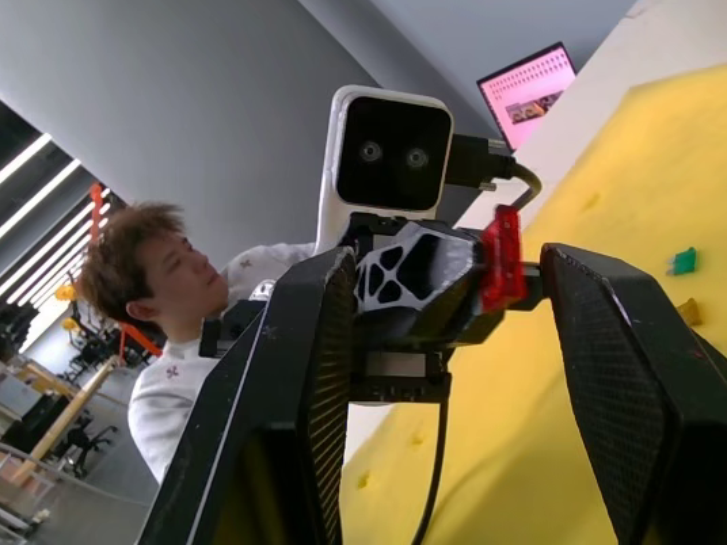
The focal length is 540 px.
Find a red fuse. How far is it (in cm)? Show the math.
Pixel: (499, 258)
Opposite edges: (495, 211), (504, 308)
Apparent size = sqrt((504 - 495)**2 + (308 - 211)**2) = 97 px
Physical size ~ 1.8 cm
Depth = focal length * physical size / apparent size = 540 * 1.8 / 97 = 10.0 cm
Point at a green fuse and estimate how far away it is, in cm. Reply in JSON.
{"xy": [684, 259], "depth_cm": 35.0}
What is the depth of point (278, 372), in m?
0.064
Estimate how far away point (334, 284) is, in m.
0.082
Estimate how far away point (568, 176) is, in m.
0.594
